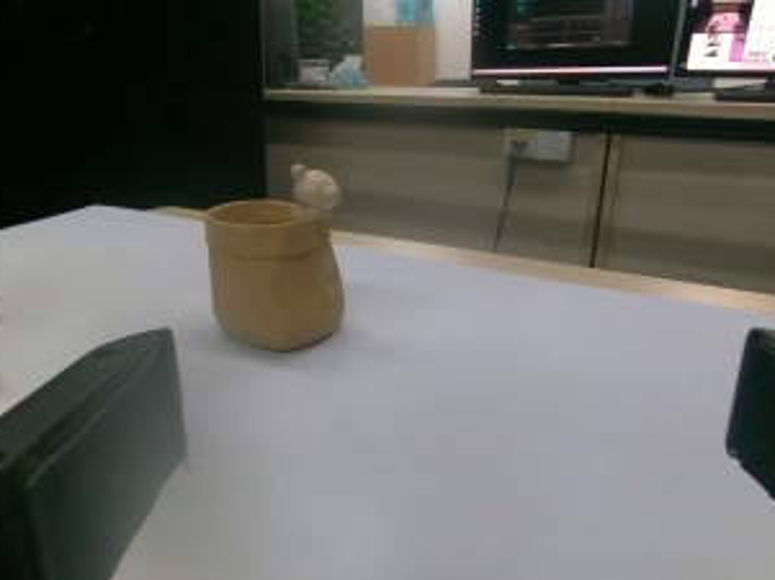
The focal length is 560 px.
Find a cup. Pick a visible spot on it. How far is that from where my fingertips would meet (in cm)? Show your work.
Where the fingertips would meet: at (447, 341), depth ≈ 11.2 cm
Cup: at (276, 287), depth ≈ 32.5 cm
Ahead = object depth − fingertip depth = 32.5 − 11.2 = 21.3 cm
Right of the fingertips ≈ -8.2 cm
Down from the fingertips ≈ -1.9 cm
Straight-line distance = √(ahead² + right² + down²) = √(21.3² + (-8.2)² + (-1.9)²) = 22.9 cm
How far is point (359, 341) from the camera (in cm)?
35.6
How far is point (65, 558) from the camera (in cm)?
6.0
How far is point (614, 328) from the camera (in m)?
0.368
